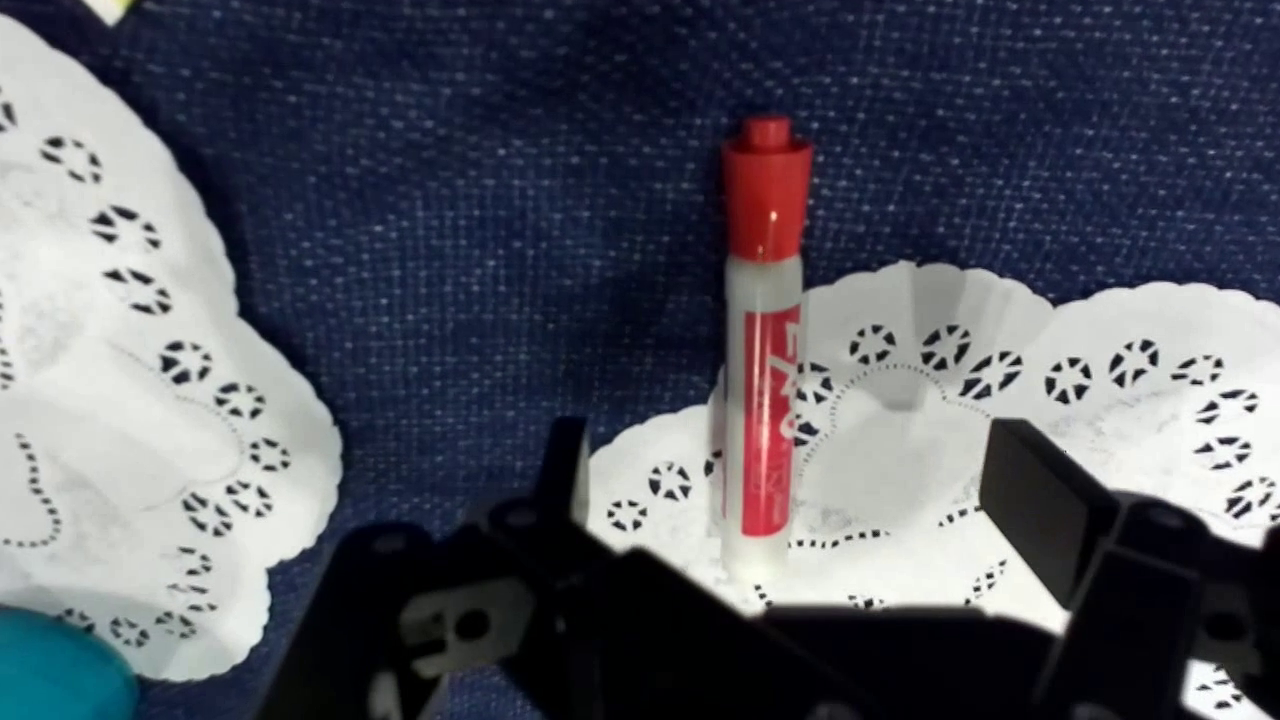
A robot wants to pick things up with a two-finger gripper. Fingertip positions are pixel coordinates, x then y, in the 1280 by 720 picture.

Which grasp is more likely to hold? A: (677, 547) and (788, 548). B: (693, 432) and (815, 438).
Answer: B

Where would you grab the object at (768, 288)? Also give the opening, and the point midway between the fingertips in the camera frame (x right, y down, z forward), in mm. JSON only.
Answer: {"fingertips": [[673, 377], [838, 370]], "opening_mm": 38, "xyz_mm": [26, 3, 169]}

